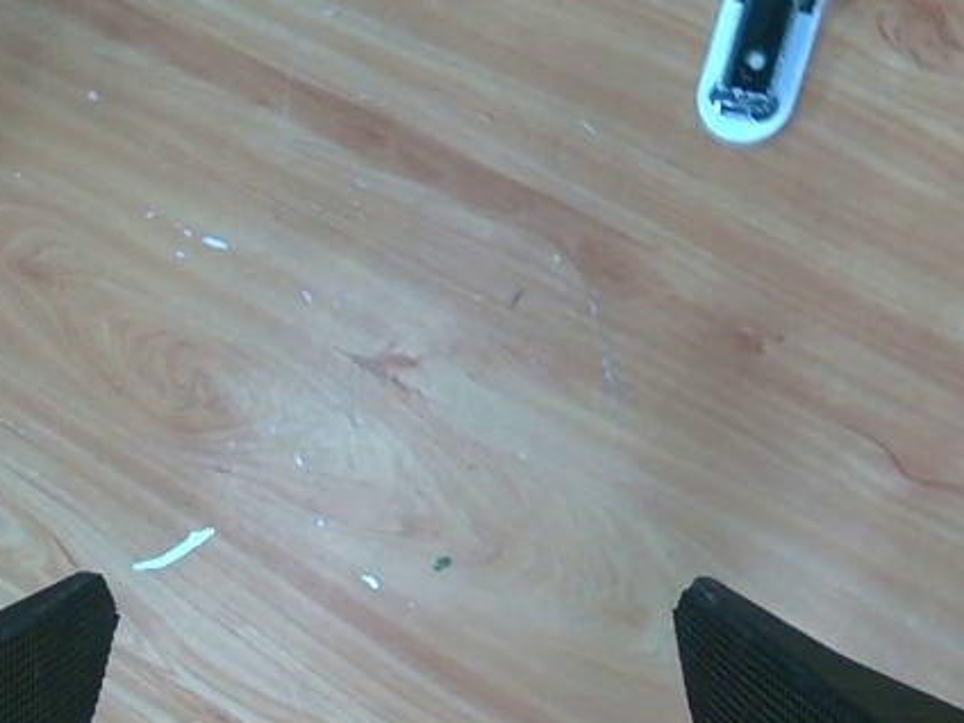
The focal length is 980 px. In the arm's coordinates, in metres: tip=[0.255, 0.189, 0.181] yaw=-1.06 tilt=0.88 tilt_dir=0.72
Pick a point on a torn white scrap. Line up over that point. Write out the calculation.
Torn white scrap: pixel (201, 535)
Going straight down, the gripper lands at: (539, 524)
Error right in the image ≈ -0.117 m
Error up in the image ≈ -0.007 m
Image right, in the arm's axes = (cos(yaw), sin(yaw)) = (cos(-1.06), sin(-1.06)) = (0.489, -0.872)
Image up, in the arm's axes = (-sin(yaw), cos(yaw)) = (0.872, 0.489)
Move = error right × image right + error up × image up = -0.117 × (0.489, -0.872) + (-0.007) × (0.872, 0.489) = (-0.063, 0.099) m
New position = tip + move = (0.255, 0.189) + (-0.063, 0.099) = (0.192, 0.288) m
Length of the move = √((-0.063)² + 0.099²) = 0.117 m
Lined up before the move (within 0.02 m)? 0.117 ≥ 0.02, so no
